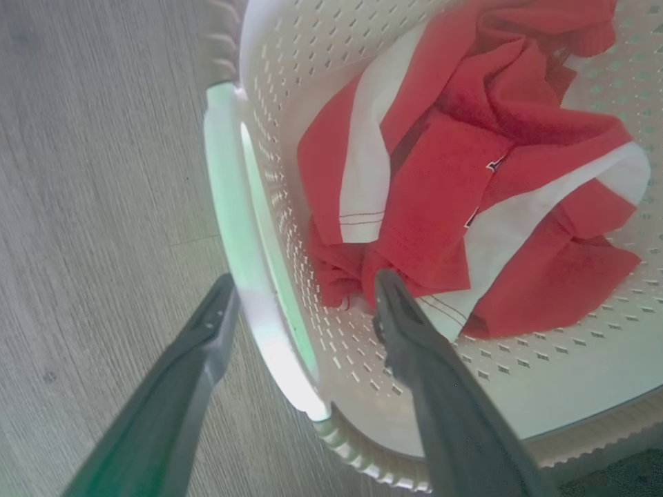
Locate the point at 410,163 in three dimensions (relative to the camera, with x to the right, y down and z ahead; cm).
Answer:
(4.4, -4.9, 19.4)

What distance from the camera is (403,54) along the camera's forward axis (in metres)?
0.19

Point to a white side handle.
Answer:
(231, 206)

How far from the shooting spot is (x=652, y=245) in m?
0.23

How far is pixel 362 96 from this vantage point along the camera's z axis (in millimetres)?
196

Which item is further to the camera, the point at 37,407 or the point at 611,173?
the point at 37,407

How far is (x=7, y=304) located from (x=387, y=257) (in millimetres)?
294

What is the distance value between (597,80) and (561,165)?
132 millimetres

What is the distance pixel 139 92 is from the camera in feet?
0.77

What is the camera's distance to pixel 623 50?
22.4cm

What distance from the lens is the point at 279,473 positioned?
31.4 cm

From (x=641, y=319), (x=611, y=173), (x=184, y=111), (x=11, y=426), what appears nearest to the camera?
(x=611, y=173)

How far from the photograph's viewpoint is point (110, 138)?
0.778 ft

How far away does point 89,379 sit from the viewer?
0.895ft

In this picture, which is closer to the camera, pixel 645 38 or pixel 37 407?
pixel 645 38

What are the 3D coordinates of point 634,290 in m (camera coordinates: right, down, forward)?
(0.194, 0.027, 0.219)

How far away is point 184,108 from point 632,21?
1.012ft

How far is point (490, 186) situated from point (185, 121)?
8.31 inches
